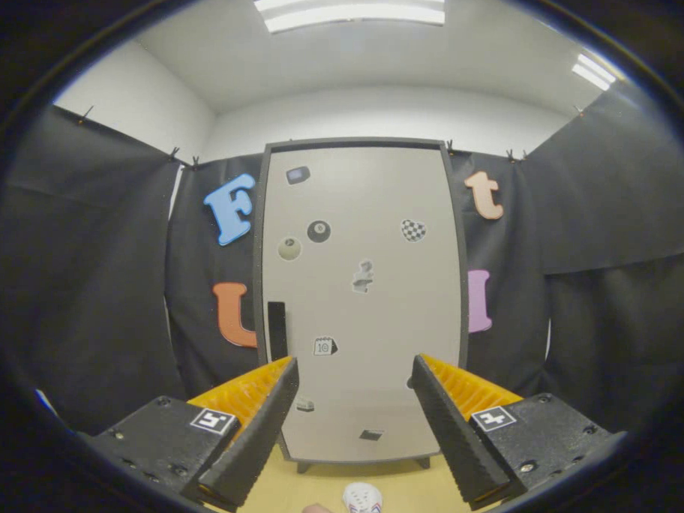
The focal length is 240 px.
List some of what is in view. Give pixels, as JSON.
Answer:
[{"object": "black handle", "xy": [277, 330]}, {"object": "shoe cabinet", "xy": [361, 307]}, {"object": "floor", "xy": [415, 490]}]

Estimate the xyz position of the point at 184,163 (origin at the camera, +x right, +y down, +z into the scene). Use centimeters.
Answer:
(-98.1, -67.5, 114.8)

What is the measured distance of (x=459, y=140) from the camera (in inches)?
50.04

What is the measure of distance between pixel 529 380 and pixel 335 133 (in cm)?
199.5

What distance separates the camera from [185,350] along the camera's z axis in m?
0.986

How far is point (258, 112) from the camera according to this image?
1430 mm

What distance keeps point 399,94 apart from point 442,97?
13.73 inches

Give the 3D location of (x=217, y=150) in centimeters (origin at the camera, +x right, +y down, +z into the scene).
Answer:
(-87.6, -86.6, 137.9)

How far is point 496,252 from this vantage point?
106.2 cm

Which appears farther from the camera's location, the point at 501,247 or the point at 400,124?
the point at 400,124

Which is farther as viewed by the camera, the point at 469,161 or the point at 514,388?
the point at 469,161

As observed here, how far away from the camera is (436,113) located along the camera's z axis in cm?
132.2

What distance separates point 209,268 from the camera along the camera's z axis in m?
1.084

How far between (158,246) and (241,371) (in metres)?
0.851

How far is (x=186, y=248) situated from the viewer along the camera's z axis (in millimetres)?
1072

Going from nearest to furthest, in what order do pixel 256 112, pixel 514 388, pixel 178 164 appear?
pixel 514 388, pixel 178 164, pixel 256 112

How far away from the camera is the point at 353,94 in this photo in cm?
141.0

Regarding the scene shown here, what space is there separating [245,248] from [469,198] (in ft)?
3.857
